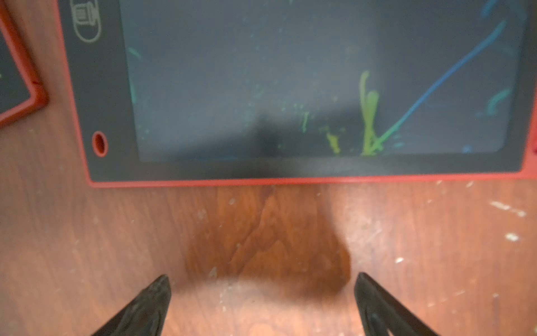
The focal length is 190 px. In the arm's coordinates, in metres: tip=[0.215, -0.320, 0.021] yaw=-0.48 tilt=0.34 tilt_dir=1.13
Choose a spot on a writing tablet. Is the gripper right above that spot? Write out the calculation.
Writing tablet: at (232, 91)
Spot straight below the gripper: (264, 272)
Error right in the image ~ -0.015 m
Error up in the image ~ 0.086 m
Image right, in the arm's axes = (cos(yaw), sin(yaw)) = (cos(-0.48), sin(-0.48)) = (0.887, -0.462)
Image up, in the arm's axes = (-sin(yaw), cos(yaw)) = (0.462, 0.887)
Move = error right * image right + error up * image up = -0.015 * (0.887, -0.462) + 0.086 * (0.462, 0.887) = (0.026, 0.083) m
New position = tip + move = (0.215, -0.320) + (0.026, 0.083) = (0.241, -0.237) m
Length of the move = sqrt(0.026**2 + 0.083**2) = 0.087 m
Lined up (within 0.02 m)? 0.087 >= 0.02, so no
